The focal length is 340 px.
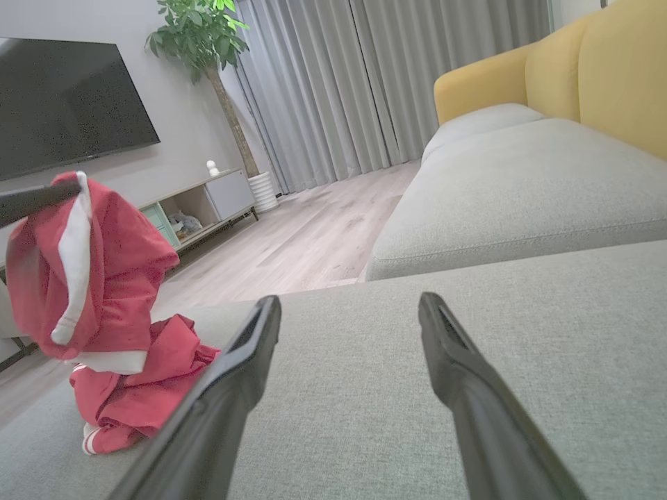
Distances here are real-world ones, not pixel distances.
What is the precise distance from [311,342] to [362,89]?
360.7cm

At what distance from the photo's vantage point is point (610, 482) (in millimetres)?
142

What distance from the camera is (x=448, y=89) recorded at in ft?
8.321

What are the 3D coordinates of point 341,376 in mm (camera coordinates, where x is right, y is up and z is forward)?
(6, -103, 271)

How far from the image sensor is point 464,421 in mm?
69

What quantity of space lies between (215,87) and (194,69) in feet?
0.783

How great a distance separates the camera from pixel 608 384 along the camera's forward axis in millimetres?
187

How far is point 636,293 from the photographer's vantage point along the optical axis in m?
0.253

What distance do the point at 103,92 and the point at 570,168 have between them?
9.225 ft

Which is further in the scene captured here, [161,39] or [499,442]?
[161,39]

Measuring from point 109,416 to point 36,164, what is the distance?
7.626 feet

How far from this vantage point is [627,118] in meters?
0.837

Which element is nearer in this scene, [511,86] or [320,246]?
[320,246]

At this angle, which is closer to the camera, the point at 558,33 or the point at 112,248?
the point at 112,248

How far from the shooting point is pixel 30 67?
78.97 inches

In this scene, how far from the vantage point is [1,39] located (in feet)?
6.204

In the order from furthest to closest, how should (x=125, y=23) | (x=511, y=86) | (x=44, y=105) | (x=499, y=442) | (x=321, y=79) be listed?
(x=321, y=79) → (x=125, y=23) → (x=511, y=86) → (x=44, y=105) → (x=499, y=442)

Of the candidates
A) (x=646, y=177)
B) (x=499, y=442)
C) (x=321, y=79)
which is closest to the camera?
(x=499, y=442)

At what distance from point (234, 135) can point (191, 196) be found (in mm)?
918

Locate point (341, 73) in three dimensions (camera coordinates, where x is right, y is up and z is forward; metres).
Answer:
(0.081, 1.749, 3.519)

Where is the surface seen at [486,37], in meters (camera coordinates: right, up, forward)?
(1.325, 1.841, 3.012)

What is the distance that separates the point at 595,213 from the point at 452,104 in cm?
237.1

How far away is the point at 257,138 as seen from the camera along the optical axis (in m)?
4.027
